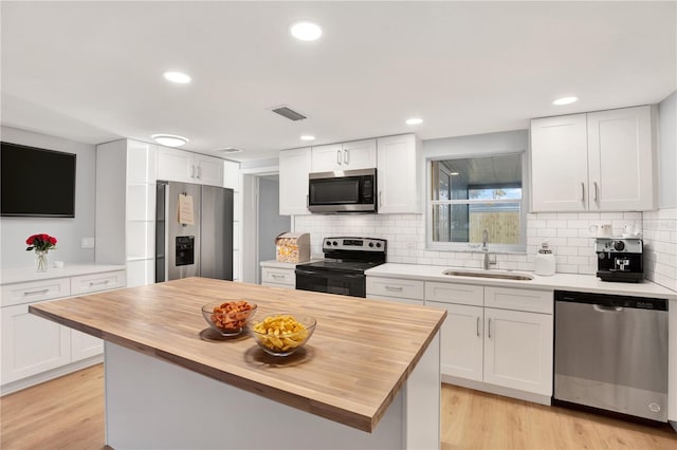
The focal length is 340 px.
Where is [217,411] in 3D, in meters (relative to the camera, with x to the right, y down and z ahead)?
(-0.51, 0.79, 1.43)

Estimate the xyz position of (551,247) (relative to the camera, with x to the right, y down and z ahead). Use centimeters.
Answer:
(192, 20, 303)

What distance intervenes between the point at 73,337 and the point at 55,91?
7.04 feet

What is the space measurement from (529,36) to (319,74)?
3.62 feet

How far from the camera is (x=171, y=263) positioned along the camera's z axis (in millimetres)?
3717

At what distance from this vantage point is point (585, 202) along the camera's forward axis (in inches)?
105

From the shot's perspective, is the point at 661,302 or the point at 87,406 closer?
the point at 661,302

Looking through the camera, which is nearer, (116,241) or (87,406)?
(87,406)

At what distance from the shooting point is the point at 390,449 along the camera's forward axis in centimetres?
112

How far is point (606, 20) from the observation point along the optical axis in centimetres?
148

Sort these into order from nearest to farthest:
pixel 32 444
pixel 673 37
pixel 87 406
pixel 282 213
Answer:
1. pixel 673 37
2. pixel 32 444
3. pixel 87 406
4. pixel 282 213

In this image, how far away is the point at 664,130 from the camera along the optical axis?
2.37 metres

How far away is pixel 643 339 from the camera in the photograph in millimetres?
2211

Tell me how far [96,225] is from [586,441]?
480cm

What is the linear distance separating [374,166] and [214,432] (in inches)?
107

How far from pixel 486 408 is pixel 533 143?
2158 mm

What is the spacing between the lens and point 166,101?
247cm

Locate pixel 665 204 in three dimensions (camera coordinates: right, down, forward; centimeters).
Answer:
(228, -14, 234)

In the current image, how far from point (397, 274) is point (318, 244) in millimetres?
1427

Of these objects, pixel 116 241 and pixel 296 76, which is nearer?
pixel 296 76

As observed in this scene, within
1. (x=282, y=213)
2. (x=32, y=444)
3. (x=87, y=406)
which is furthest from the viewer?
(x=282, y=213)

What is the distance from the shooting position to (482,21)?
1.49 m

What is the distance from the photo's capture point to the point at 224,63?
6.21 ft
